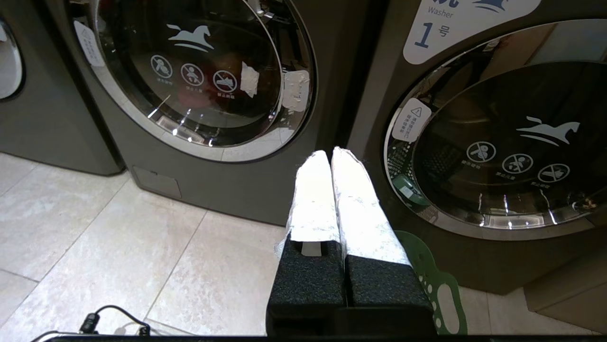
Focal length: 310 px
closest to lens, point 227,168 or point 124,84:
Point 124,84
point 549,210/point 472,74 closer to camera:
Point 472,74
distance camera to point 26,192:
1.067 m
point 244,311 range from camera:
0.889 m
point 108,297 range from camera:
0.876 m
